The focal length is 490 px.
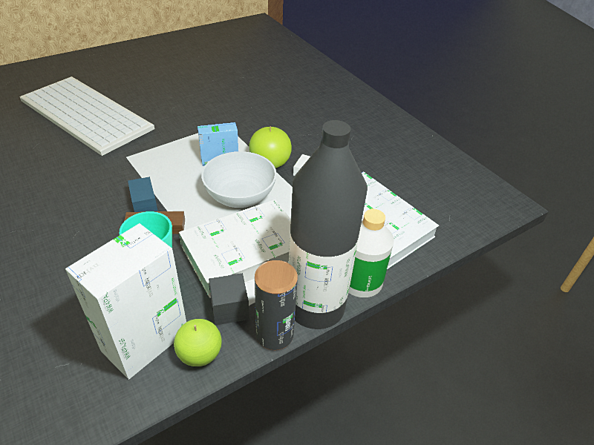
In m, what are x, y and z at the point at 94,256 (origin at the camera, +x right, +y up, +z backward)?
(-0.230, -0.038, -0.561)

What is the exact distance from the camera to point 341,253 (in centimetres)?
60.1

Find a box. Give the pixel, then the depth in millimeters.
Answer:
(217,140), 932 millimeters

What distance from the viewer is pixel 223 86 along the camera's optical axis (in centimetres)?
119.4

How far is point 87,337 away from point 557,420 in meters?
1.24

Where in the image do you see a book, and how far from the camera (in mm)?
[237, 242], 775 mm

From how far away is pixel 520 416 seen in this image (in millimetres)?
1332

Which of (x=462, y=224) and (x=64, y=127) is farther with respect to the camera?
(x=64, y=127)

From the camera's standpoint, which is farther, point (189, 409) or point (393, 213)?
point (393, 213)

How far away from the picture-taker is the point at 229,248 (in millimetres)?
766

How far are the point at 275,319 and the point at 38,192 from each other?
21.41 inches

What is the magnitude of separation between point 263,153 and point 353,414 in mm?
784

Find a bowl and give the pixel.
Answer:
(239, 179)

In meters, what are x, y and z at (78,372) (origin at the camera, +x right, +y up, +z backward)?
(-0.285, -0.196, -0.644)

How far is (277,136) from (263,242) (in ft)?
0.80

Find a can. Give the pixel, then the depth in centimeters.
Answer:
[275, 304], 60.3 centimeters

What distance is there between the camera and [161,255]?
56.8cm

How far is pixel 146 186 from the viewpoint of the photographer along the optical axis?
867 millimetres

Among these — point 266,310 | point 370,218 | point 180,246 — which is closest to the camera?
point 266,310

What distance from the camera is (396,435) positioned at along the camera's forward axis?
1.28 metres

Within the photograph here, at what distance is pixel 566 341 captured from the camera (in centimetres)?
151.0
